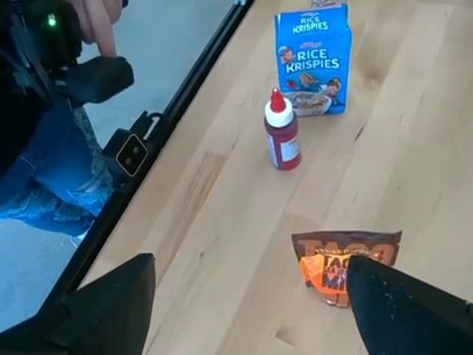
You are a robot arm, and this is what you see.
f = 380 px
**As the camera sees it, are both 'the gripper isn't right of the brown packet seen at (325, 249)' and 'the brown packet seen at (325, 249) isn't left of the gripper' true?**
yes

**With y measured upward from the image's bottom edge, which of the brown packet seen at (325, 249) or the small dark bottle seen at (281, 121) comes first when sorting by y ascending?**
the brown packet

